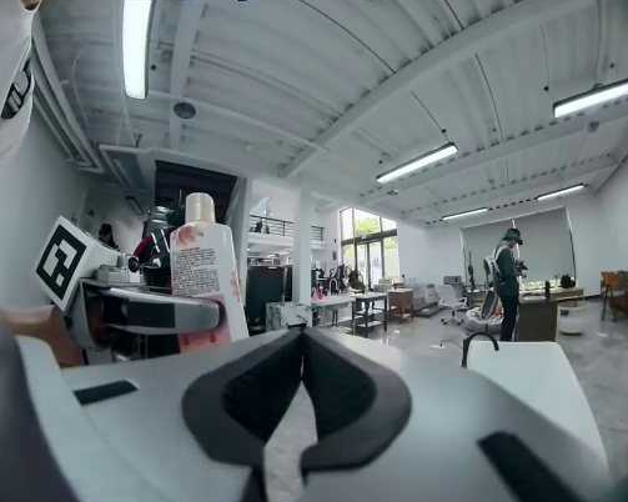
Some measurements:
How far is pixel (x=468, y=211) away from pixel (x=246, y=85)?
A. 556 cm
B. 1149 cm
A
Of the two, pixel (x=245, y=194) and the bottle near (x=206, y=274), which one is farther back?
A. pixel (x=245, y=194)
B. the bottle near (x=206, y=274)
A
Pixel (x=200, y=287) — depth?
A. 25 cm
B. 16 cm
B
